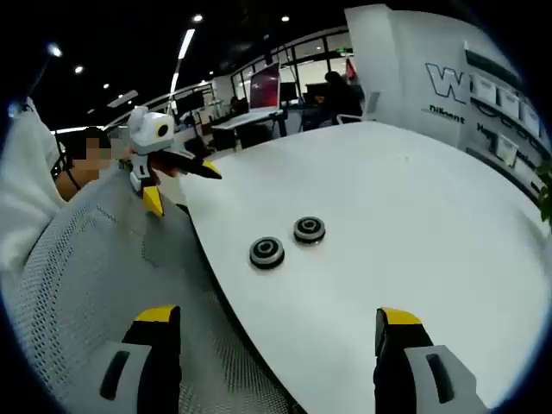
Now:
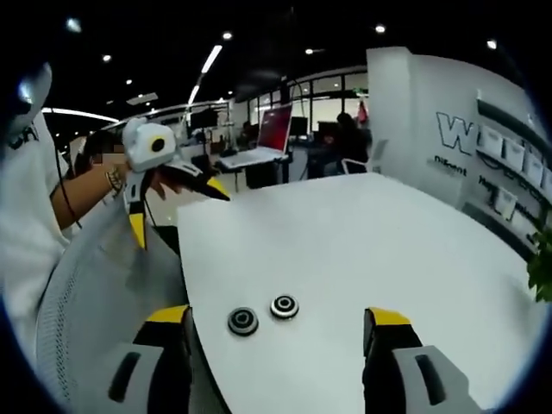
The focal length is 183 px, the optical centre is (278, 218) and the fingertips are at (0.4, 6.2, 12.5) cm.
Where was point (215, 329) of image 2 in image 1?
[235, 267]
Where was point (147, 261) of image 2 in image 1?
[163, 224]
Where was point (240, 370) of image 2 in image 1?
[269, 309]
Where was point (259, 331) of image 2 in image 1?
[285, 260]
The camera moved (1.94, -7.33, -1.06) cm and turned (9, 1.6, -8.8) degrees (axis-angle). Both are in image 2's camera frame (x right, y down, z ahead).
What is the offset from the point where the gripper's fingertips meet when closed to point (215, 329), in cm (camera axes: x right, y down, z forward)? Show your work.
Match in image 1: (235, 267)
Lens distortion: too large to triangulate
Depth ≈ 22.1 cm
Right of the camera ≈ -9.3 cm
Down from the camera ≈ 16.3 cm
Offset = (right, down, depth) − fingertips = (-9.3, 16.3, 22.1) − (0.4, 6.2, 12.5) = (-9.7, 10.1, 9.6) cm
Would closing now pinch that exact spot? no
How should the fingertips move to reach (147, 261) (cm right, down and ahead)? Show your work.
Match in image 1: (163, 224)
Lens distortion: too large to triangulate
Depth ≈ 25.6 cm
Right of the camera ≈ -23.0 cm
Down from the camera ≈ 7.6 cm
Offset = (right, down, depth) − fingertips = (-23.0, 7.6, 25.6) − (0.4, 6.2, 12.5) = (-23.4, 1.4, 13.1) cm
Would closing now pinch that exact spot? no
